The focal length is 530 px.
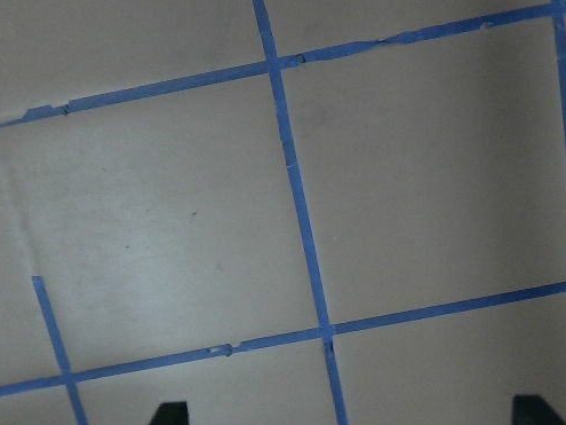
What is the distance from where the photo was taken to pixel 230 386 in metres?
0.508

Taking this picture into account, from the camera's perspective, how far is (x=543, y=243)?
46.8 cm

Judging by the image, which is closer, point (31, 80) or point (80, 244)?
point (31, 80)

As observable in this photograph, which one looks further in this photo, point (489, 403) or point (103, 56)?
point (489, 403)

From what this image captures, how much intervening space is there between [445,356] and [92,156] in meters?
0.369

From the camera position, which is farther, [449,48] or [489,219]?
[489,219]

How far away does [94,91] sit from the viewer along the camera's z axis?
0.454 m

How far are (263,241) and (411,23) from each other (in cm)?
22.2

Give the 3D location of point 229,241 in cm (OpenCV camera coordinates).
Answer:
(-4.8, 2.6, 47.8)

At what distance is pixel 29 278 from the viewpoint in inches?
19.36

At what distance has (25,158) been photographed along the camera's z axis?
0.469 meters

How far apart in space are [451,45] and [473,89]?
0.137 ft

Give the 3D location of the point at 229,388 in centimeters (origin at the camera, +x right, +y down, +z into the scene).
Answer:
(-5.1, 16.9, 50.9)

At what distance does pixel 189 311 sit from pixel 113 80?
21.2cm

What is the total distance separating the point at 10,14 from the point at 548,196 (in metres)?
0.479

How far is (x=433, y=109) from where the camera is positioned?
447 mm

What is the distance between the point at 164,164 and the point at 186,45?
0.101m

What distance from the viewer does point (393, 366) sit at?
49.8 centimetres

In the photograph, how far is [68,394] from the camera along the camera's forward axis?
0.515 metres

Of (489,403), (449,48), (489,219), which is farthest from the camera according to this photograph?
(489,403)

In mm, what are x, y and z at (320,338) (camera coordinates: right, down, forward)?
(35, 118, 495)

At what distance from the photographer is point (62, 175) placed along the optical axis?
471mm

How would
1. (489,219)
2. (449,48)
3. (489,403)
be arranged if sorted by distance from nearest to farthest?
(449,48), (489,219), (489,403)
